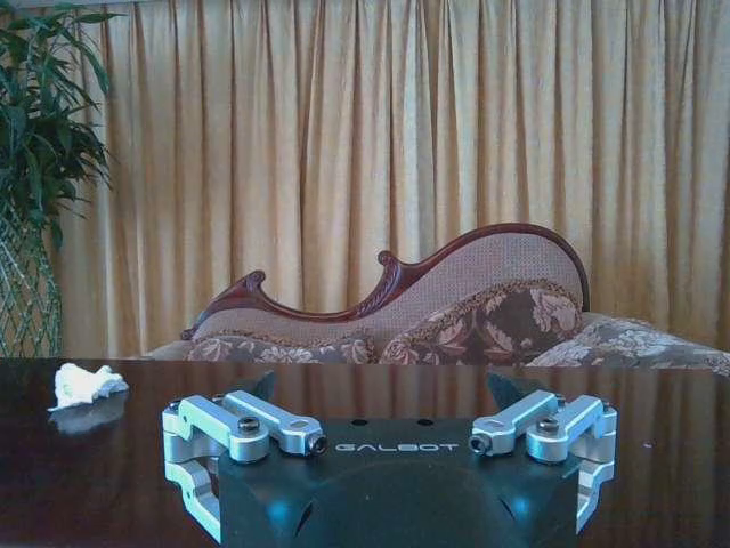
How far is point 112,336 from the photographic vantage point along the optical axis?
99.82 inches

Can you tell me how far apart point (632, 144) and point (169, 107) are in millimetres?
2475

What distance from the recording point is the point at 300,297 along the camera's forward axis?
7.947 feet

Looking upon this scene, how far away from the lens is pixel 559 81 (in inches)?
89.83

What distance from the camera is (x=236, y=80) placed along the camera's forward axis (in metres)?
2.424

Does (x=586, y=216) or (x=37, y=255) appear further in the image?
(x=586, y=216)

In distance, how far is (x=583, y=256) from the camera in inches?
89.83

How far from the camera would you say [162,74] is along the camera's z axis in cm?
245.0

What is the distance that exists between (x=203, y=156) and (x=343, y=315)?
50.58 inches

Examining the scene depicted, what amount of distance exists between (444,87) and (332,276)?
116.2 cm

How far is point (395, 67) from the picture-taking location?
2326mm

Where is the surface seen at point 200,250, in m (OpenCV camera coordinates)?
(-0.897, -0.146, 2.505)

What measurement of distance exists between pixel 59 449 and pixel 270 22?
2499 mm

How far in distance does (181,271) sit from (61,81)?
1055 millimetres

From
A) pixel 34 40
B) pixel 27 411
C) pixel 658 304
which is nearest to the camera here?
pixel 27 411

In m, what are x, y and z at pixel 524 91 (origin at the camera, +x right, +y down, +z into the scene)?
(0.854, -0.960, 2.307)

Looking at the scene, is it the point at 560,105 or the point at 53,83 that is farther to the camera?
the point at 560,105

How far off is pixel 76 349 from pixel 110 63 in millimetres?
1645

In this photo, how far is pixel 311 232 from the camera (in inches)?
96.45

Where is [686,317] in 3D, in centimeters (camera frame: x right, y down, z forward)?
(169.6, 21.5, 229.9)

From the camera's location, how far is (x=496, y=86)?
2316 mm

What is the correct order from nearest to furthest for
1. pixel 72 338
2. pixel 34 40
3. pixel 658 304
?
pixel 34 40 → pixel 658 304 → pixel 72 338
